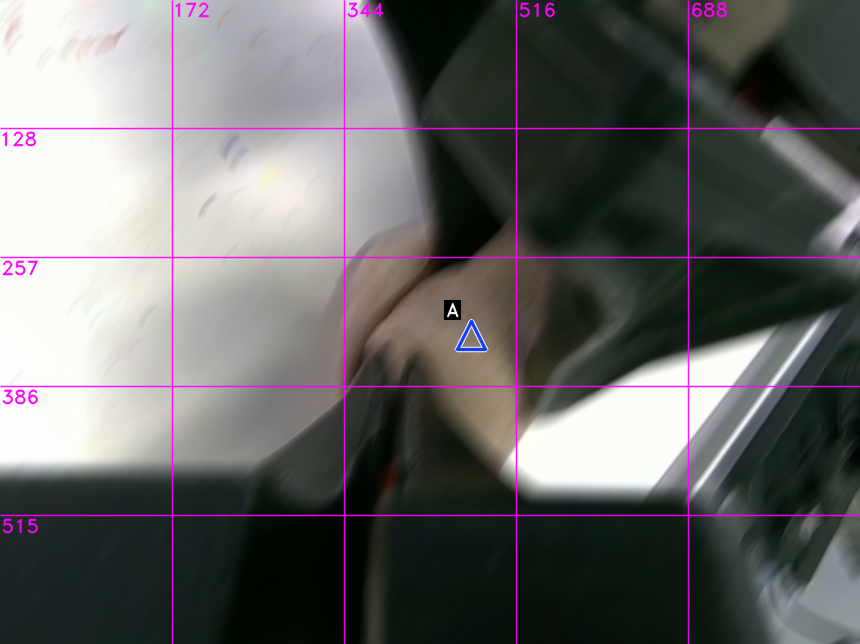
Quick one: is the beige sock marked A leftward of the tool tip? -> No.
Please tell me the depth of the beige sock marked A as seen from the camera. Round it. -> 15 cm.
